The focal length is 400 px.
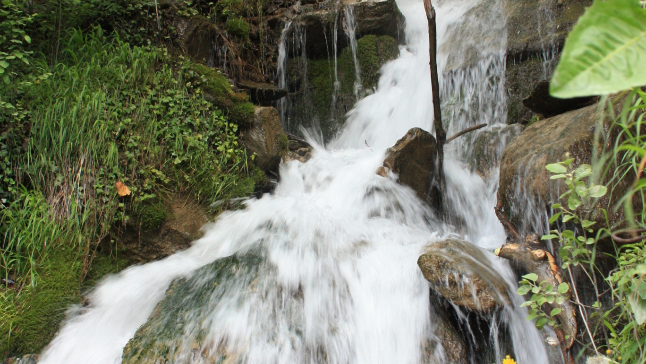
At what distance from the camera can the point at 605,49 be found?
682 millimetres

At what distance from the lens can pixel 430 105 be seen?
555 cm

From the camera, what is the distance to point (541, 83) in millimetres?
3634

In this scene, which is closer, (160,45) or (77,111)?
(77,111)

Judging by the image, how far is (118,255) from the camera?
336 cm

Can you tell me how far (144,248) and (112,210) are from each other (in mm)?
431

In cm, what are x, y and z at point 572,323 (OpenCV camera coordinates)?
(128, 72, 202)

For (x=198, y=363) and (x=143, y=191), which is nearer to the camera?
(x=198, y=363)

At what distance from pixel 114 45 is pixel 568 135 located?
15.3 ft

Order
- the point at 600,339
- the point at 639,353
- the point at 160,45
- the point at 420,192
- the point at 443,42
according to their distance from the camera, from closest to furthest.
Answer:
the point at 639,353
the point at 600,339
the point at 420,192
the point at 160,45
the point at 443,42

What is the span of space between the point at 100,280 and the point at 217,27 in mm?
3956

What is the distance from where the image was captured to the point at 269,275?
2797 millimetres

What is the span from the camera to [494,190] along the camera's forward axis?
413 centimetres

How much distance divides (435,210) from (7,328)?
3.61 metres

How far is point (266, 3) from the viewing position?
22.3 feet

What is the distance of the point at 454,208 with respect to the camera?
4126 mm

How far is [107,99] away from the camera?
144 inches

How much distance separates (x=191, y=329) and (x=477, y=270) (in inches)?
70.4

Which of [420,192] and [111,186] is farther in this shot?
[420,192]

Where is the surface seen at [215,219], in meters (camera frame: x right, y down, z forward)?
(-1.01, 0.36, 3.76)

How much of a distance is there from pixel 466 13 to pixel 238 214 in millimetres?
4917

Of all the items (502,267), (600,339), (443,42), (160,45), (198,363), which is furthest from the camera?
(443,42)

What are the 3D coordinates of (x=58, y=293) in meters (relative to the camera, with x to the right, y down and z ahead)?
(-1.92, 0.82, 2.90)
